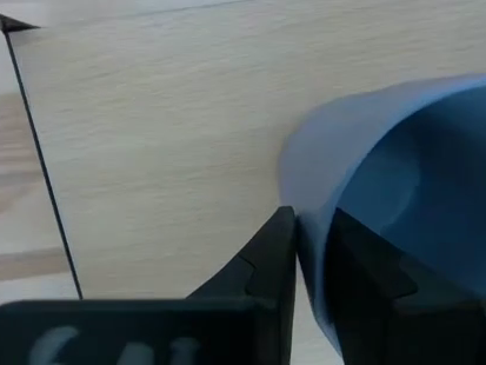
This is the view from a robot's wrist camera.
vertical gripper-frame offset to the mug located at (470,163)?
0.3 centimeters up
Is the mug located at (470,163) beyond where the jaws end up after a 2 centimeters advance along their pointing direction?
yes
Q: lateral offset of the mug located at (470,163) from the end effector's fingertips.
6.7 centimeters right
